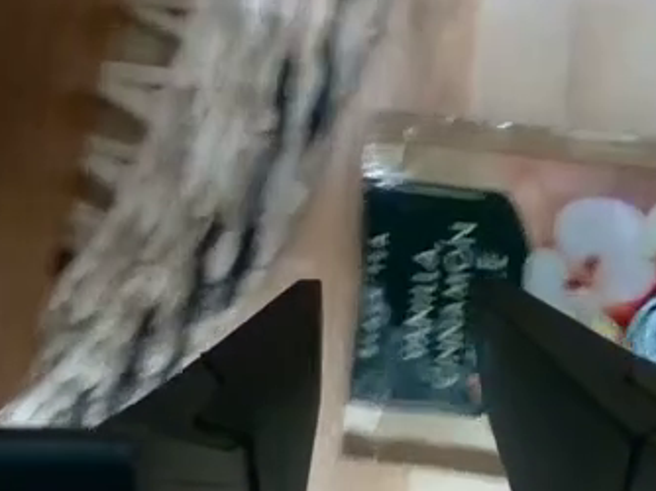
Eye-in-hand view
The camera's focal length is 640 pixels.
(1) Sideways, where's the cream apple sachet compared to the fingertips, in cm? Reply in plain English.
Solution: 4.1 centimetres to the right to line up with the cream apple sachet.
(2) What's the distance to the cream apple sachet from the camera position, in cm? Reply in plain English.
Solution: Somewhere near 10.5 centimetres.
(3) To aim straight at the cream apple sachet, how far up or down in the tool frame should the gripper travel, in cm? Reply in plain English.
Solution: Moving 1.4 centimetres up aligns it.
